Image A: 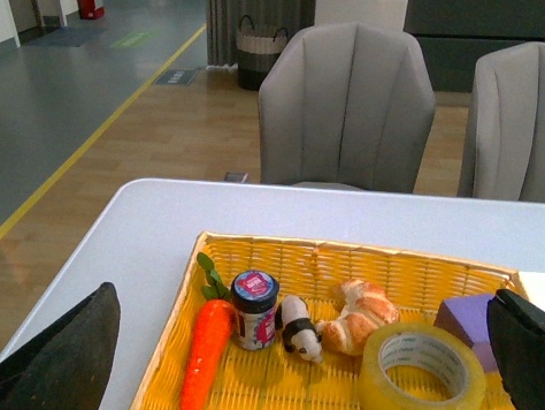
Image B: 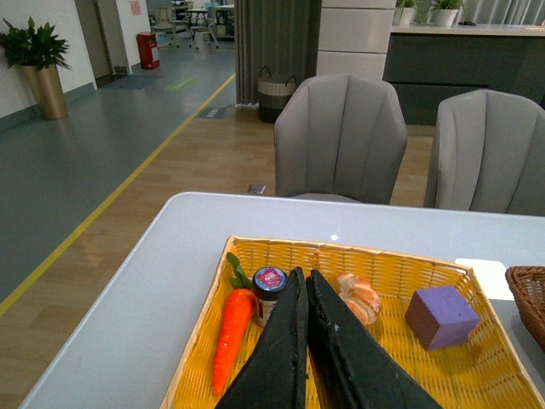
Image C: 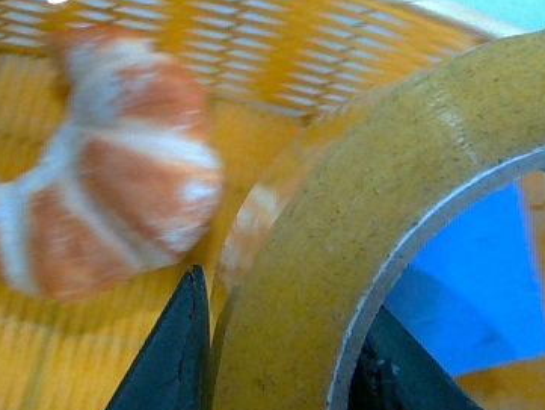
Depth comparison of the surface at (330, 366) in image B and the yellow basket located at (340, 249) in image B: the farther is the yellow basket located at (340, 249) in image B.
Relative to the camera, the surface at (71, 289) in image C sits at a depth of 0.192 metres.
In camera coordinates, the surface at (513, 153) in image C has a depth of 0.080 metres.
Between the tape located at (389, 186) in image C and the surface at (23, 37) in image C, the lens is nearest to the tape located at (389, 186) in image C.
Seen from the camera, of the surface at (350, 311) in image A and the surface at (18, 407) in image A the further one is the surface at (350, 311) in image A.
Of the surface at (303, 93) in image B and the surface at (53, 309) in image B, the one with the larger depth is the surface at (53, 309) in image B.
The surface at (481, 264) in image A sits 0.560 metres from the camera.
